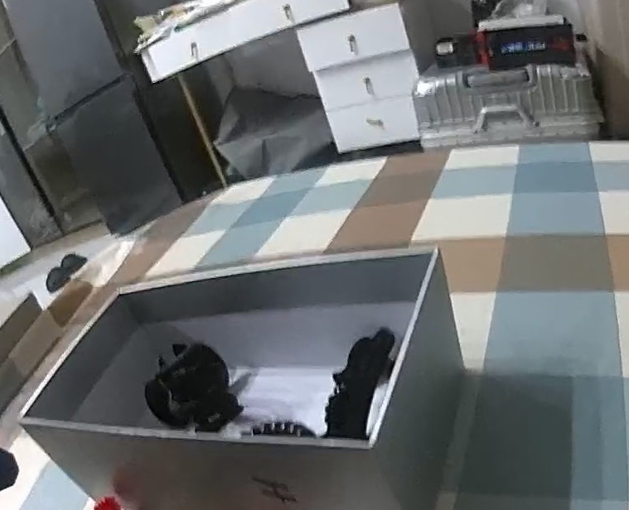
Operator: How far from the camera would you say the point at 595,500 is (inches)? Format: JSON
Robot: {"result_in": 5.5}
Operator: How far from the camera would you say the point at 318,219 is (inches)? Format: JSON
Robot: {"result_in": 16.7}
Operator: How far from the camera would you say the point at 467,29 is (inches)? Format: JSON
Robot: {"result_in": 67.6}
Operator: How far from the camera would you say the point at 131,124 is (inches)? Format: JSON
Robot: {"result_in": 75.6}
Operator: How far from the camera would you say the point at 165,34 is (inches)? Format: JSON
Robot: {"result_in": 67.1}
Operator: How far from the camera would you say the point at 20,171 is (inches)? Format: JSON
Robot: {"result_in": 93.8}
